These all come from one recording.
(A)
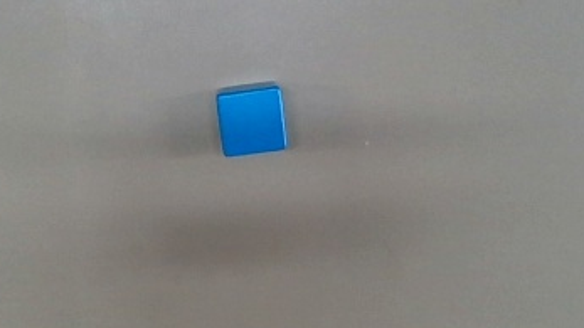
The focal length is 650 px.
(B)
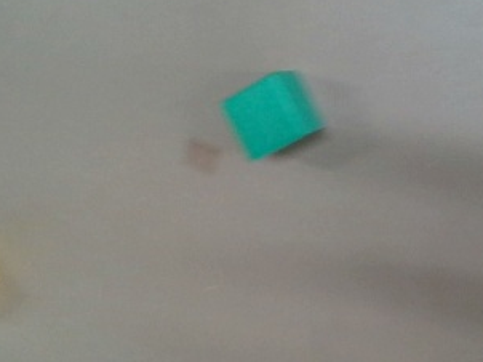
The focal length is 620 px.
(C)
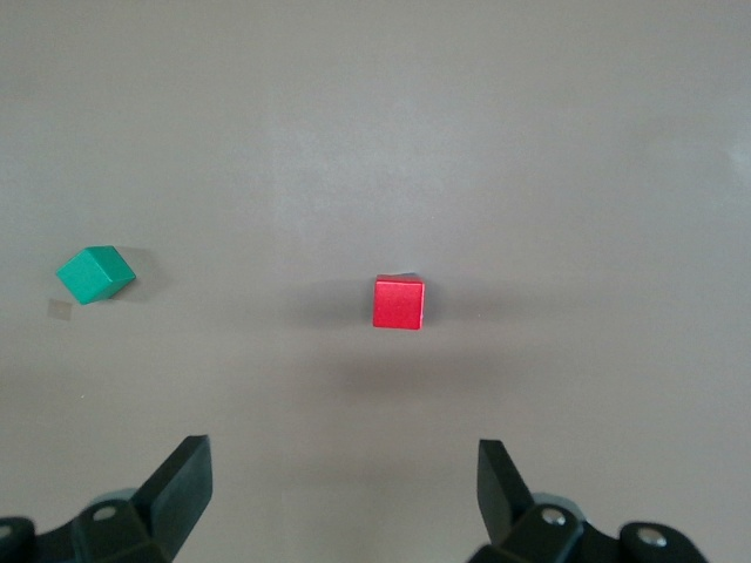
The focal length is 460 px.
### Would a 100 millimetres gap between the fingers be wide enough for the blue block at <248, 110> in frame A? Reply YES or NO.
YES

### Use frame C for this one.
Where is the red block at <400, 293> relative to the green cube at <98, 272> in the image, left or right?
right

